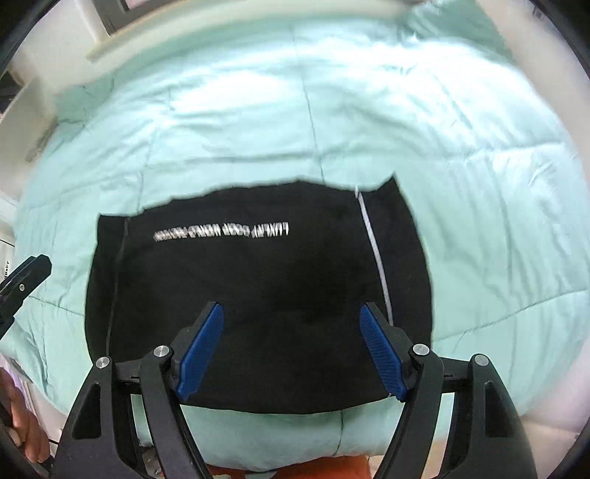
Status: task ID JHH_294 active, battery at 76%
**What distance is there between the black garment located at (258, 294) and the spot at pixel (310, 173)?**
24.4 centimetres

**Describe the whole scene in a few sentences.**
A black piece of clothing with pale lettering and a light stripe lies on a rumpled, pale blue-green cover. Two black gripper fingers with blue pads reach in from the bottom of the view. Pale surfaces show around the edges, and something orange is visible at the bottom.

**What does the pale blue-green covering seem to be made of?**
It seems to be made of soft fabric.

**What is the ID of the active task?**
JHH_294

